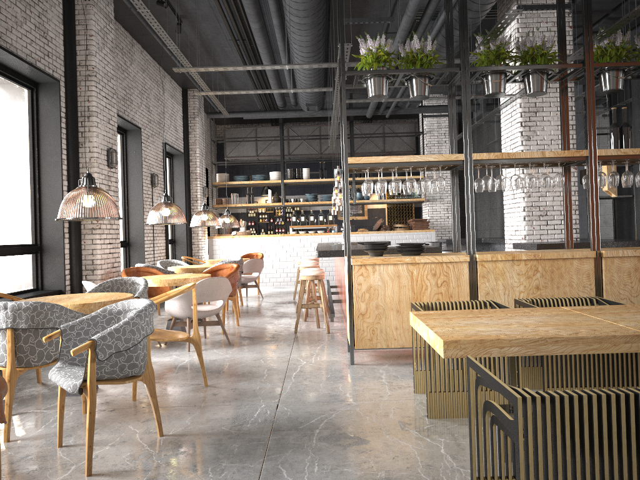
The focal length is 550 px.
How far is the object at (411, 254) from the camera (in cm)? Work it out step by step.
Edge pixels: (397, 254), (422, 254)
True size ≈ 25.2 cm
Size in the image = 422 - 397 = 25 px
Depth = focal length · true size / size in the image = 550 · 25.2 / 25 = 554.4 cm
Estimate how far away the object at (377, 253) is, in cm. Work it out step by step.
Edge pixels: (366, 251), (386, 250)
True size ≈ 21.2 cm
Size in the image = √((386 - 366)² + (251 - 250)²) = 20 px
Depth = focal length · true size / size in the image = 550 · 21.2 / 20 = 583.0 cm
